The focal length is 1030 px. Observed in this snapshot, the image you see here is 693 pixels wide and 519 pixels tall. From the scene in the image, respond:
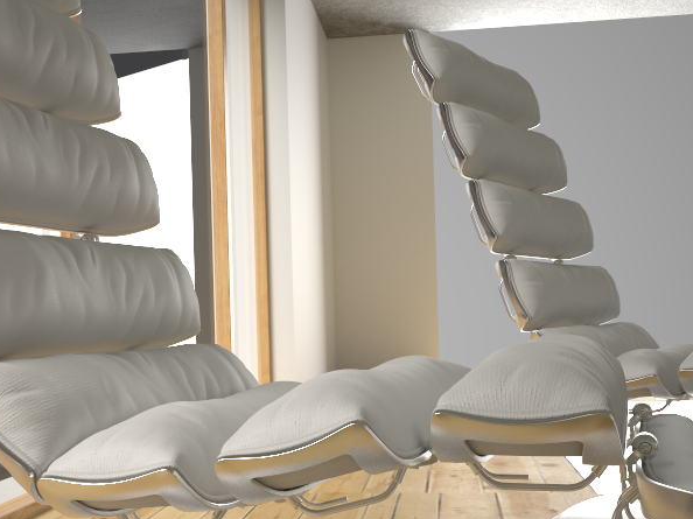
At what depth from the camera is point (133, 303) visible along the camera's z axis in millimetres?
1144

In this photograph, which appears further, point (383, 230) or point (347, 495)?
point (383, 230)

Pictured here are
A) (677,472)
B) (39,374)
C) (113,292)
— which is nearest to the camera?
(677,472)

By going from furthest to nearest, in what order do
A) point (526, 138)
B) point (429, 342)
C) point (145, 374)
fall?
1. point (429, 342)
2. point (526, 138)
3. point (145, 374)

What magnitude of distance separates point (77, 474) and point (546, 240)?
1.46 m

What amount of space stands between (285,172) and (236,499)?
4650 mm

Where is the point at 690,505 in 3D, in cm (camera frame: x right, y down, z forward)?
(22, 16, 68)

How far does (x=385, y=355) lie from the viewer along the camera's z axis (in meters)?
7.46

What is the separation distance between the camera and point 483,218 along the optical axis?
6.27ft

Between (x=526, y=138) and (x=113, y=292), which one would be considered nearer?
(x=113, y=292)

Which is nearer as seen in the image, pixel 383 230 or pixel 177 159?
pixel 177 159

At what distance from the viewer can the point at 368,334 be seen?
7483mm

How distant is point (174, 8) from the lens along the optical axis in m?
3.75

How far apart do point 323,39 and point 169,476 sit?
6.83 metres

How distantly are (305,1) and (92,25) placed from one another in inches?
145

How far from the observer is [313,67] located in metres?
6.69

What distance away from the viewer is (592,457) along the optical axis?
727 millimetres

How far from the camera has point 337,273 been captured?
7.53 m

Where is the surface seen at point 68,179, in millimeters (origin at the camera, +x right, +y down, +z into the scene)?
(-308, -89, 1133)

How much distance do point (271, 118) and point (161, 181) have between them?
6.82 ft

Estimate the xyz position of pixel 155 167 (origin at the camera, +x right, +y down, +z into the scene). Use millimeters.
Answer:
(-632, -305, 3410)

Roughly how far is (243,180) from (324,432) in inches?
168

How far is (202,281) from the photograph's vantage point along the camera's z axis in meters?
4.02
